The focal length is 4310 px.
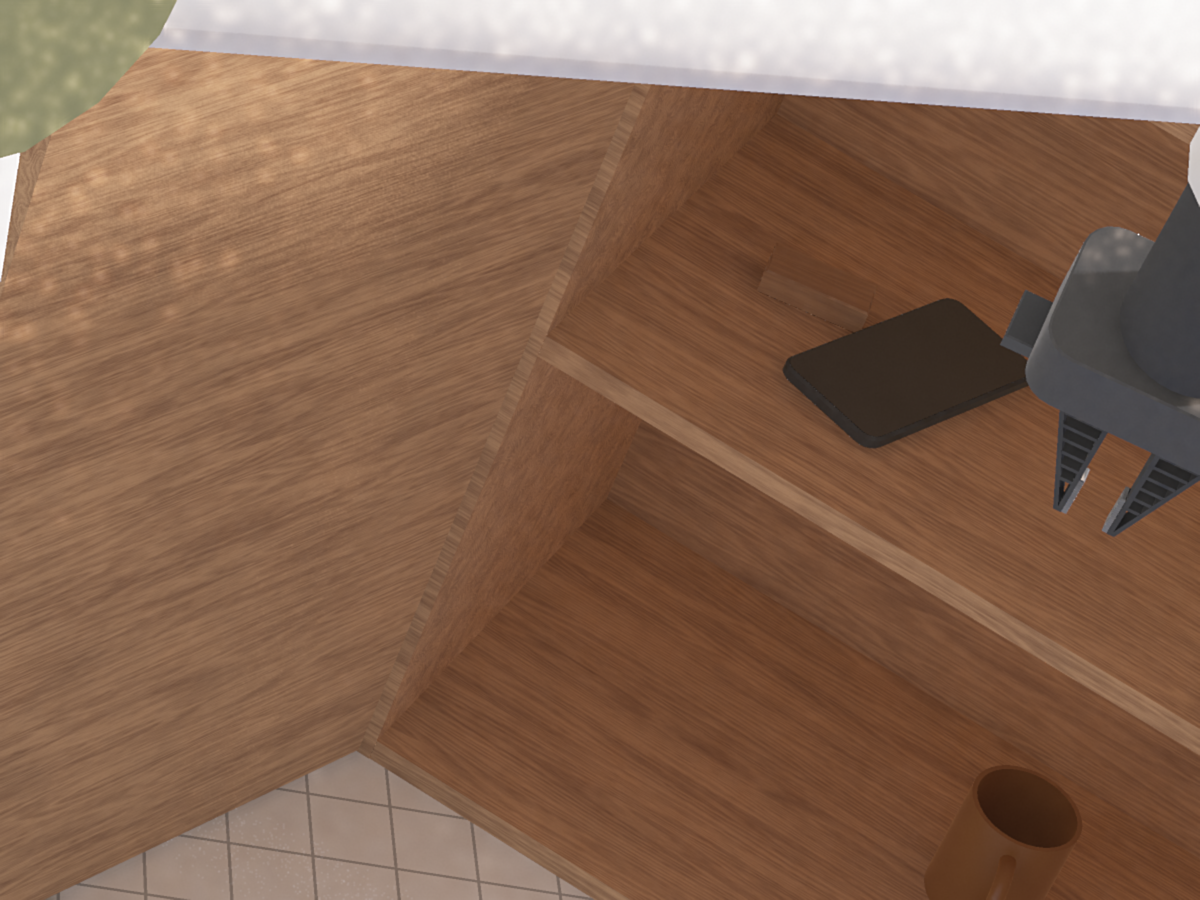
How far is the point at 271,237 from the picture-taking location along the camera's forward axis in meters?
2.00

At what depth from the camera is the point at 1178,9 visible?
0.96m

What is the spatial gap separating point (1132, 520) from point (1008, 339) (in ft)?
0.28

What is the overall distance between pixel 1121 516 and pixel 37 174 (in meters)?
0.68

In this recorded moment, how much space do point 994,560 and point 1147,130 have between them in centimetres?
29.8

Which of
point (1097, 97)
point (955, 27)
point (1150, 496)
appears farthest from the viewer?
point (1150, 496)

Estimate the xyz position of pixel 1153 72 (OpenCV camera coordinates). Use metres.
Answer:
(0.125, -0.085, 0.970)

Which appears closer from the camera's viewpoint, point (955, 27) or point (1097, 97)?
point (955, 27)

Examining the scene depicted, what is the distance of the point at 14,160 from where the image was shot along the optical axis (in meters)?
0.75

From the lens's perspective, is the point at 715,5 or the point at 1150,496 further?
the point at 1150,496

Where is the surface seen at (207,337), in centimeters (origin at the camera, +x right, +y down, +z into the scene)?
(-18.4, -5.3, 201.9)

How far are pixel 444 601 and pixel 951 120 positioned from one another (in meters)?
0.40

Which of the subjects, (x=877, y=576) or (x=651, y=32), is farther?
(x=877, y=576)

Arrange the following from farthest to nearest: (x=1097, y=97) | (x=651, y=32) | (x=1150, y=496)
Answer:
(x=1150, y=496) → (x=1097, y=97) → (x=651, y=32)

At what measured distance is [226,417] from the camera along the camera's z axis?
82.02 inches

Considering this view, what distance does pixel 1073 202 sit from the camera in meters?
2.44

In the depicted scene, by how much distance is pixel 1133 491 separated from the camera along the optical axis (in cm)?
127.0

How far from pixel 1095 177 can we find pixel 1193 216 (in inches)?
50.75

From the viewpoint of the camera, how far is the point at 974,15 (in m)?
0.91

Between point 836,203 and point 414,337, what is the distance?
369mm

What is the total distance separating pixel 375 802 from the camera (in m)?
2.43

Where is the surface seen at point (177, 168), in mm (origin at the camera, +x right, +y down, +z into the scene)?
(-186, -124, 1902)

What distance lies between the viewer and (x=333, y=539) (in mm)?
2254
